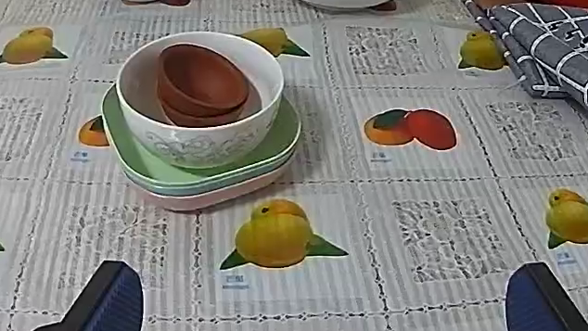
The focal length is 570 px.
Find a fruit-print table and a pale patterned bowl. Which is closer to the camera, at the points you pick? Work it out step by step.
Fruit-print table: pixel (428, 199), depth ≈ 44.1 cm
Pale patterned bowl: pixel (201, 143), depth ≈ 36.9 cm
Depths: 36.9 < 44.1
Answer: pale patterned bowl
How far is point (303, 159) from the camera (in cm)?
45.8
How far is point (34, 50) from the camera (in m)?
0.529
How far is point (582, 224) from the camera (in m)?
0.432
